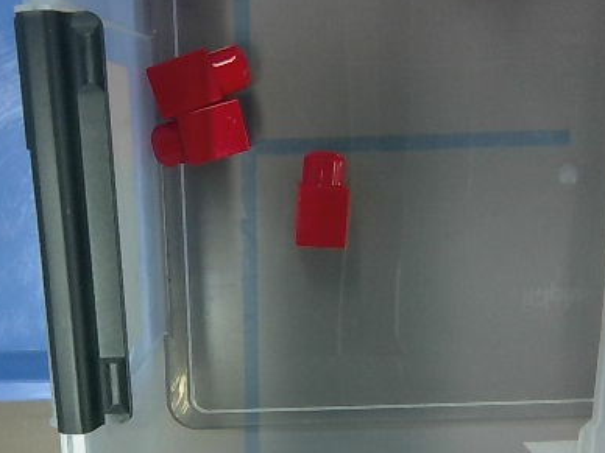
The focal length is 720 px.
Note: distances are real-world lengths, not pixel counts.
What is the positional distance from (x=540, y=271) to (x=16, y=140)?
0.36 meters

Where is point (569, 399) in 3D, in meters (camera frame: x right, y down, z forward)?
(0.184, 0.120, 0.513)

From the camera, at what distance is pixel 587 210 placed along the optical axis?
496 millimetres

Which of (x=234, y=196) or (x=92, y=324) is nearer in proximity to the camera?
(x=92, y=324)

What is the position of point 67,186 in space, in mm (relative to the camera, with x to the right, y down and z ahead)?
(-94, -16, 282)

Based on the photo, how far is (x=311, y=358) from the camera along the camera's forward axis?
49.2cm

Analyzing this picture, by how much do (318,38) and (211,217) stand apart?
0.13 metres

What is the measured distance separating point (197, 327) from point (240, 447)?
9.1 centimetres

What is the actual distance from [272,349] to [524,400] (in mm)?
179

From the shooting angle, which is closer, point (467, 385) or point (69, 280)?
point (69, 280)

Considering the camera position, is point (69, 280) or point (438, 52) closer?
point (69, 280)

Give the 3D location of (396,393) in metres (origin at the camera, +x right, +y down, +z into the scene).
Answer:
(0.065, 0.115, 0.501)

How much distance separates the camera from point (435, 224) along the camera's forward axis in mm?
488

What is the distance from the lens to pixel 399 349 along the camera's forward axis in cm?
49.7

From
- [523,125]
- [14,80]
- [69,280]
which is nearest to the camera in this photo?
[69,280]

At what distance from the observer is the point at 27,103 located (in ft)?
0.92

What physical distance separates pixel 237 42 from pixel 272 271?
5.87 inches

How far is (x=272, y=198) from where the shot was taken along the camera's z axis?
475 mm

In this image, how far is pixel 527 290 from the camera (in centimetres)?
50.0

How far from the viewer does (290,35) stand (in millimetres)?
462

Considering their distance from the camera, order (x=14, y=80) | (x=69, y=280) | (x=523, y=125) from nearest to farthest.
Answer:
(x=69, y=280) → (x=14, y=80) → (x=523, y=125)

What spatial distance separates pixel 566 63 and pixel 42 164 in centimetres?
34.5

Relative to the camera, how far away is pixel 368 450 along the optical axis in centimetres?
50.2
